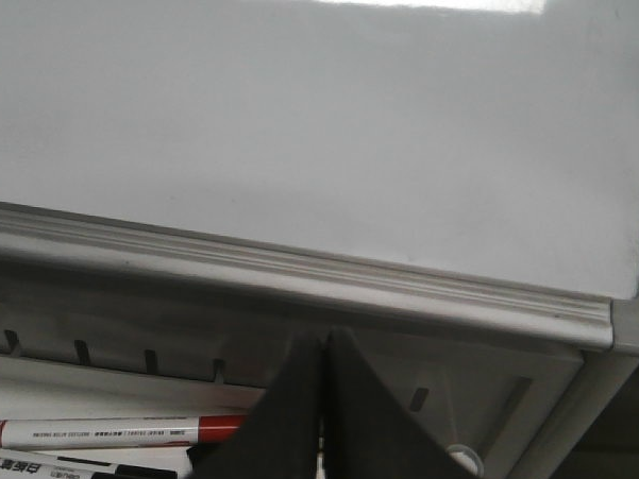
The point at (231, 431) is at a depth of 29.9 cm.
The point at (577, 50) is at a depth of 21.2 cm.
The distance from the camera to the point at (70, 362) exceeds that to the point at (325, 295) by 13.0 cm.
